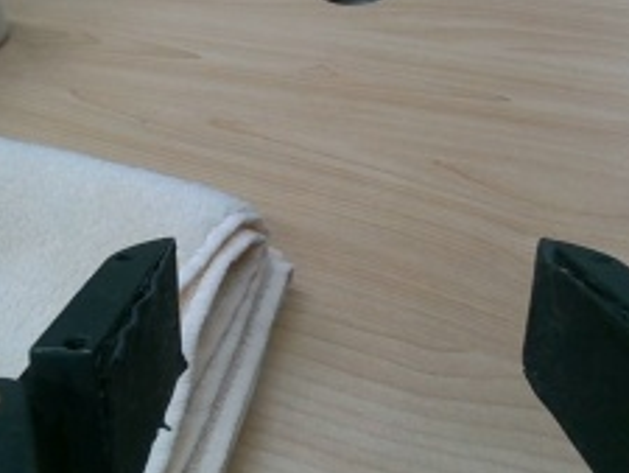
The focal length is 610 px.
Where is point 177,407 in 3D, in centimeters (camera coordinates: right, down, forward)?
(-3.8, 4.7, 16.5)

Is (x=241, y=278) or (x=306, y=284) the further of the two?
(x=306, y=284)

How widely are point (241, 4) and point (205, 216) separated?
249mm

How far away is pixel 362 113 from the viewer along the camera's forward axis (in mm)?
309

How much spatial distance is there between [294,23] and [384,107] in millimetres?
101

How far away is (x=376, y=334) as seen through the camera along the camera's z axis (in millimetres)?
221

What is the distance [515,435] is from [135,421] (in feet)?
0.489

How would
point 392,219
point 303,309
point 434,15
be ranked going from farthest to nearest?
point 434,15
point 392,219
point 303,309

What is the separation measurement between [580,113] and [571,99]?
0.039 feet

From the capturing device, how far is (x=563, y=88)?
0.313m

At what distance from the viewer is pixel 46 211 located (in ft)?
0.651

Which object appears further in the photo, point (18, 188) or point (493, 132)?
point (493, 132)

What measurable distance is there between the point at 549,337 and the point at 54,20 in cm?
39.9

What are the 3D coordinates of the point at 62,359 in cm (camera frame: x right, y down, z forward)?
(-2.8, 1.4, 6.7)

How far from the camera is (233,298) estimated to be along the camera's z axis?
190mm

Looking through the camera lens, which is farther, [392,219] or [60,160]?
[392,219]

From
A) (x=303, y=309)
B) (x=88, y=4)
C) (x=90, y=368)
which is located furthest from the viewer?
(x=88, y=4)

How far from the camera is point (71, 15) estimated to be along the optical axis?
398 mm

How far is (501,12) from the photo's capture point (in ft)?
1.203

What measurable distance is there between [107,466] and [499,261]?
0.196 m

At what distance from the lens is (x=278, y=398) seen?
206mm

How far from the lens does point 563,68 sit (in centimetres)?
32.4

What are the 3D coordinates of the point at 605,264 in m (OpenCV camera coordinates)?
(0.042, 0.004, 0.089)
